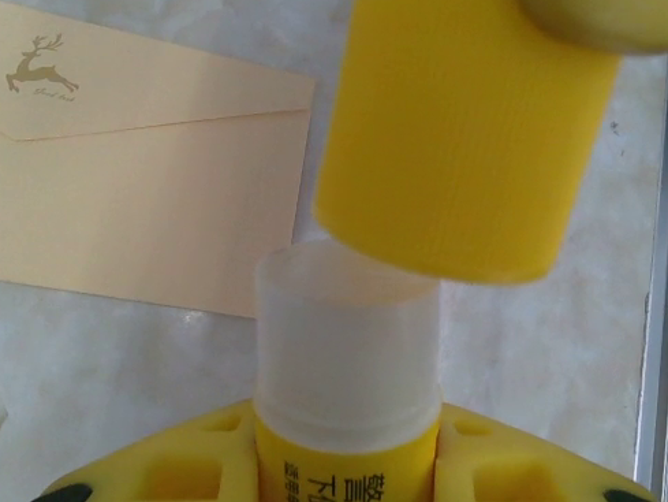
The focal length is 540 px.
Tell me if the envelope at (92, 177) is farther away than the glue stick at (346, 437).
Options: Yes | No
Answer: Yes
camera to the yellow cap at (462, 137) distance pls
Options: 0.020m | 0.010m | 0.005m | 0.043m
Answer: 0.043m
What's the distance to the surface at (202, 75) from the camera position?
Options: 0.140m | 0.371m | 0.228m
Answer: 0.228m
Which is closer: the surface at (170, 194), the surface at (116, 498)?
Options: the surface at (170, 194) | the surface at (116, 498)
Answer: the surface at (116, 498)
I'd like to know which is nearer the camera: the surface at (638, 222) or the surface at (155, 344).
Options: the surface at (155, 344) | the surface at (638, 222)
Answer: the surface at (155, 344)
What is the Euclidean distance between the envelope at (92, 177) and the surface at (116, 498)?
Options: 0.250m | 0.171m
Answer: 0.171m
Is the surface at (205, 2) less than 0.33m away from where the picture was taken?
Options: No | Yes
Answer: Yes
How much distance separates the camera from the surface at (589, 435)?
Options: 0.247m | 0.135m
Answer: 0.247m
